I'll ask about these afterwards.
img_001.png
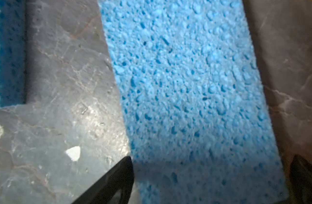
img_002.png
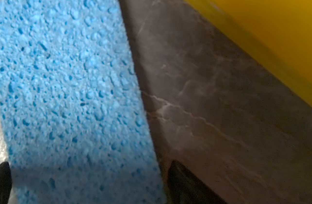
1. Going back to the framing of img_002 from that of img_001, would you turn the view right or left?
Right
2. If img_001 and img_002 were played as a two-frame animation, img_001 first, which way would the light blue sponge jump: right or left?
Left
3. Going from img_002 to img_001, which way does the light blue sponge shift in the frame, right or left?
Right
